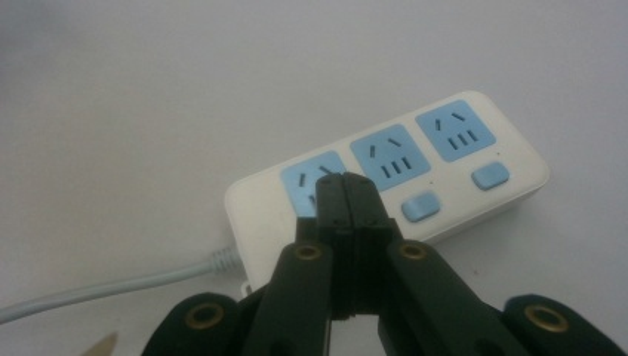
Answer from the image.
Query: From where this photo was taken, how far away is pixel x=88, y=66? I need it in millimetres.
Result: About 267 mm
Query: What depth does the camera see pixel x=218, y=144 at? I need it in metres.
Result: About 0.223 m
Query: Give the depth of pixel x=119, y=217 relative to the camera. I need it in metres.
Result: About 0.203 m
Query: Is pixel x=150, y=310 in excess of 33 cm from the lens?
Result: No
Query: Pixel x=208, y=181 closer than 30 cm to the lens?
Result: Yes
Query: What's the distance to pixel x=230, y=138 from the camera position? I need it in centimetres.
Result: About 22.5 cm
